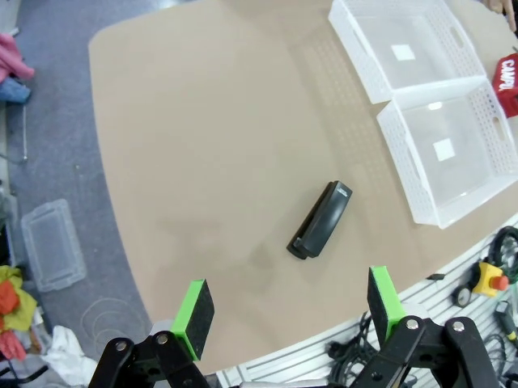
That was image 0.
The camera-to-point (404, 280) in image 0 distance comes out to 43.4 centimetres.
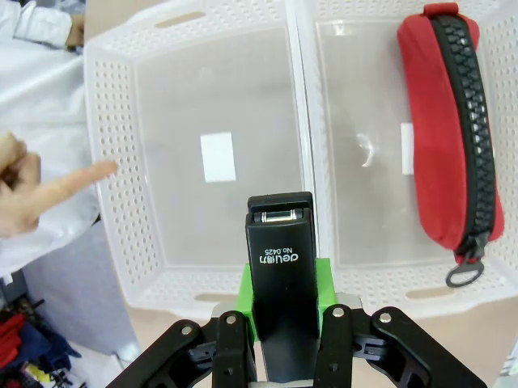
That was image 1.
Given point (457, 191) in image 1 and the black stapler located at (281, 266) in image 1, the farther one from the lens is point (457, 191) in image 1.
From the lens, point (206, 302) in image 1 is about 28.1 centimetres away.
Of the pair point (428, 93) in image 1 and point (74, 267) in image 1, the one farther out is point (74, 267) in image 1.
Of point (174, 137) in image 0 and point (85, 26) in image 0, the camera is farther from point (85, 26) in image 0.
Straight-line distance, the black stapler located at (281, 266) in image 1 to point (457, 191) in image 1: 15.8 centimetres.
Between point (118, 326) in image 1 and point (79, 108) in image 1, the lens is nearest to point (79, 108) in image 1.
